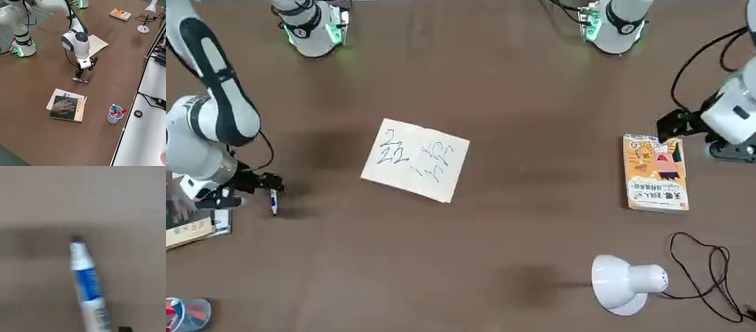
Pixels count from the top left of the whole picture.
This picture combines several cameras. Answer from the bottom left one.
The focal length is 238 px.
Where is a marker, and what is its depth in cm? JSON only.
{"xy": [93, 309], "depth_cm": 21.4}
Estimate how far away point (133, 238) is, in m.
0.208
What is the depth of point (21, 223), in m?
0.220
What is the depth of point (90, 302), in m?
0.212
